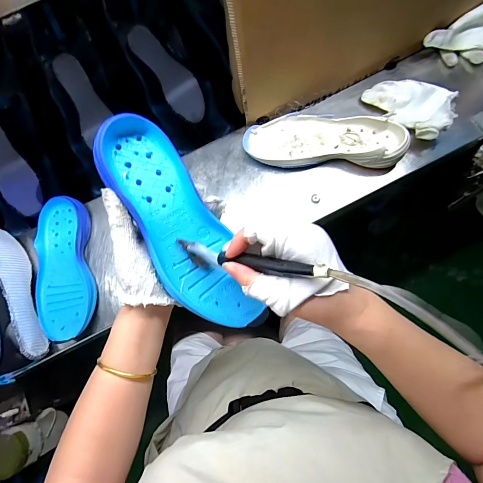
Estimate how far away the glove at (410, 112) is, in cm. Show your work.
Endpoints: (362, 93), (454, 119)
True size ≈ 17.8 cm
Apparent size = sqrt((454 - 362)^2 + (119 - 93)^2) = 96 px
Focal length ≈ 310 px
Depth = focal length * true size / apparent size = 310 * 17.8 / 96 = 57.5 cm
